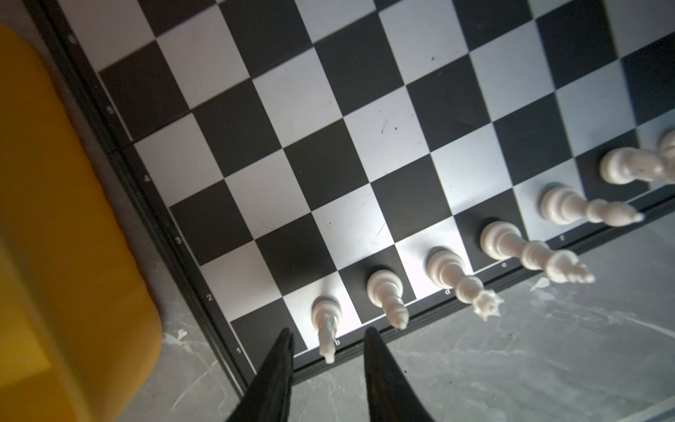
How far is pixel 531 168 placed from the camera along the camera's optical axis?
12.9 centimetres

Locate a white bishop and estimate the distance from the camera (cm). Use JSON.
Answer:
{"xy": [385, 292], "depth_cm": 12.3}

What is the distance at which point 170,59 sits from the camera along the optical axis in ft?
0.397

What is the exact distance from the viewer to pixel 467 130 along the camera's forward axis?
0.413 ft

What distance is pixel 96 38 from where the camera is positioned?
120 millimetres

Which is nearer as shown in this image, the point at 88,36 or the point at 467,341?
the point at 88,36

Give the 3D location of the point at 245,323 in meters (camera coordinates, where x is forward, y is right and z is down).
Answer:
(0.140, -0.050, 0.064)

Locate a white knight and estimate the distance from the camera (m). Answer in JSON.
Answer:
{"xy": [326, 317], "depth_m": 0.124}

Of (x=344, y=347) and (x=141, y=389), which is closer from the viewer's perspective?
(x=344, y=347)

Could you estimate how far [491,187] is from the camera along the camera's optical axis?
5.12 inches

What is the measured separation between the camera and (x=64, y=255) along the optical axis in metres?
0.108

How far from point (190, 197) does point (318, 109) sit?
83mm

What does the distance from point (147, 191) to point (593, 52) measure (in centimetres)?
24.5

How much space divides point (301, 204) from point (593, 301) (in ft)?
0.683

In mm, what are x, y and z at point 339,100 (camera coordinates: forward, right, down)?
(124, 5, -52)

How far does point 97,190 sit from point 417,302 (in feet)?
0.652

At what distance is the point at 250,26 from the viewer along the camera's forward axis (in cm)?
11.9

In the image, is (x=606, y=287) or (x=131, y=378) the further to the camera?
(x=606, y=287)

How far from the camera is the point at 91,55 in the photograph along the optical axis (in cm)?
12.1
